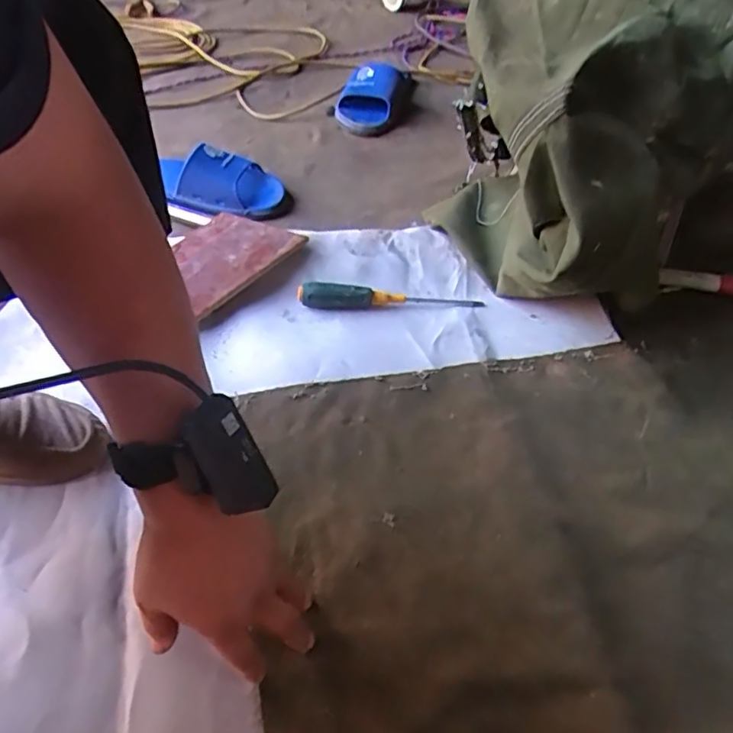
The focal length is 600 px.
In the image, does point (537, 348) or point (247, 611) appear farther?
point (537, 348)

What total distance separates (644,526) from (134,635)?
17.77 inches

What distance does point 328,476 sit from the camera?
22.94 inches

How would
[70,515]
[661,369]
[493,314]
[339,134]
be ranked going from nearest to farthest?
[70,515], [661,369], [493,314], [339,134]

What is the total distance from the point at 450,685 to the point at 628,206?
0.431 meters

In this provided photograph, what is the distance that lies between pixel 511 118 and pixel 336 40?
1036 mm

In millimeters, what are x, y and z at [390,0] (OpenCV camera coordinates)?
(61, -923, 1503)

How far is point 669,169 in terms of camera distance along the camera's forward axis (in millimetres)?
631

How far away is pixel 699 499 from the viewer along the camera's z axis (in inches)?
22.29

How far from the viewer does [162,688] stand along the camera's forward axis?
1.509ft

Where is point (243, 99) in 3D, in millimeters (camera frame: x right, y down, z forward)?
(-233, -505, 1129)

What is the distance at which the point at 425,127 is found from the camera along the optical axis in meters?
1.036

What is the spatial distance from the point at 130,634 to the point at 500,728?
0.976 feet

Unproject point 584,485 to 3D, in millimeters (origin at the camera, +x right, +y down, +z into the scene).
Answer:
(207, 113, 565)

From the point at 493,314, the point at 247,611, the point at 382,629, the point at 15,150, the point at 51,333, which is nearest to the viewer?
the point at 15,150

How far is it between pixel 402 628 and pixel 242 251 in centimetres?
47.9

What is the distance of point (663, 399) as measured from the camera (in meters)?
0.633

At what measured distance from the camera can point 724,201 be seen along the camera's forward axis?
0.882 metres

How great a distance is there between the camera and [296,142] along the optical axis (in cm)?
101.2

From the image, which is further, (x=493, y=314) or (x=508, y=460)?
(x=493, y=314)

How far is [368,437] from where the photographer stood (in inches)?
23.75

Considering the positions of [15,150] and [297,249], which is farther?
[297,249]

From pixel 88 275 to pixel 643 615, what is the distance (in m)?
0.483
